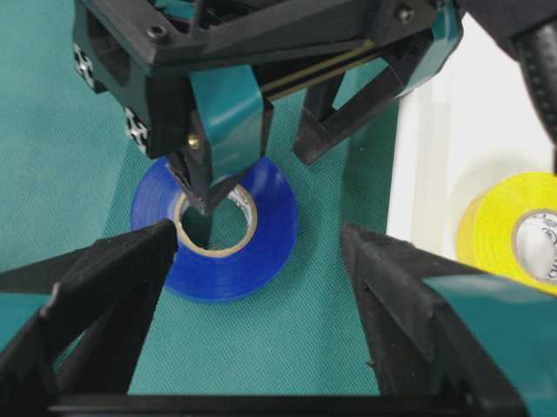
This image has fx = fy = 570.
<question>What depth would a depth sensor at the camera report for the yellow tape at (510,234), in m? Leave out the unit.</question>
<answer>0.265</answer>
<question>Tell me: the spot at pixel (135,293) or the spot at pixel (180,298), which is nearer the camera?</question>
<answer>spot at pixel (135,293)</answer>
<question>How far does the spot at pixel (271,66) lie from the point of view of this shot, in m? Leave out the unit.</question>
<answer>0.162</answer>
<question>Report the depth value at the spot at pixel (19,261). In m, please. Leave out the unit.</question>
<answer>0.253</answer>
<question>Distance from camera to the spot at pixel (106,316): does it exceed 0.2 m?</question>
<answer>nope</answer>
